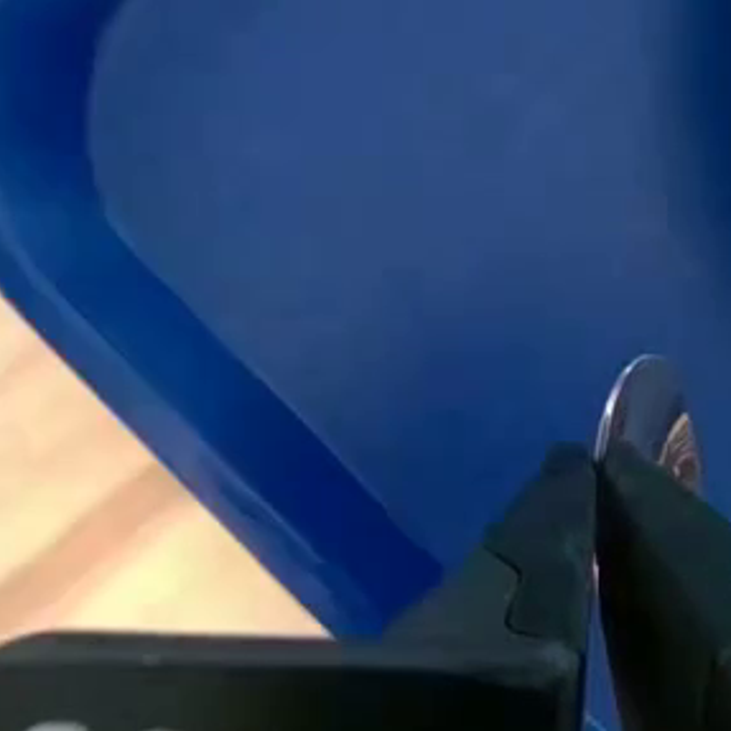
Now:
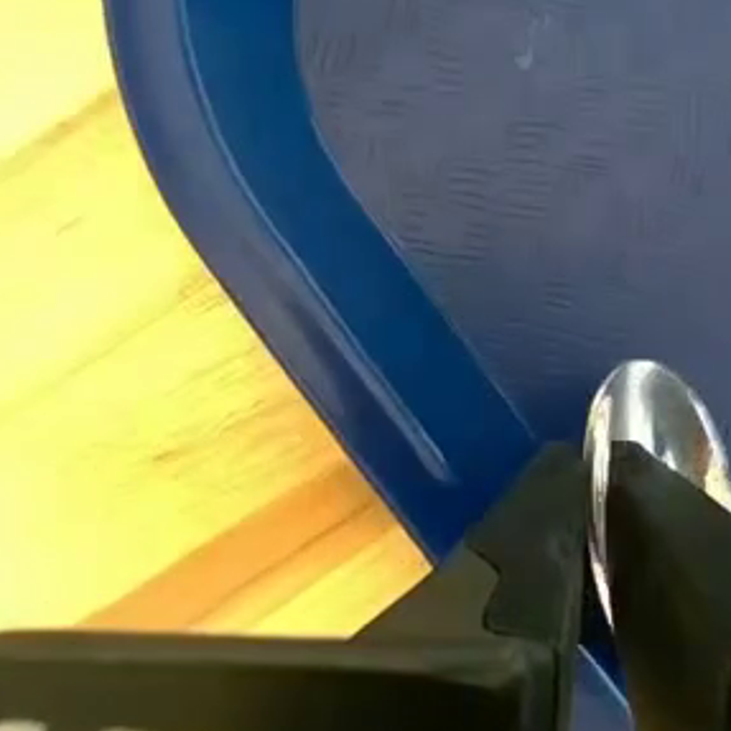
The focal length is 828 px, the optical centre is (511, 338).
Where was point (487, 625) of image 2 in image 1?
on the gripper
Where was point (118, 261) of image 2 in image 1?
out of view
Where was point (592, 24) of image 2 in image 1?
[292, 116]
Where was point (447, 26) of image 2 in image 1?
[187, 136]
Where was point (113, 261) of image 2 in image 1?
out of view
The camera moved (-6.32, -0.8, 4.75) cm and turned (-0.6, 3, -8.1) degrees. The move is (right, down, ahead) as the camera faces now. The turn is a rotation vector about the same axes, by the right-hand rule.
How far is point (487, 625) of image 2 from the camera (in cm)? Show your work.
In image 1: it moves with the camera, so can't triangulate
Estimated depth ≈ 6.1 cm
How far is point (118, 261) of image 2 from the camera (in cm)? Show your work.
In image 1: out of view, so can't triangulate
Estimated depth ≈ 12.1 cm
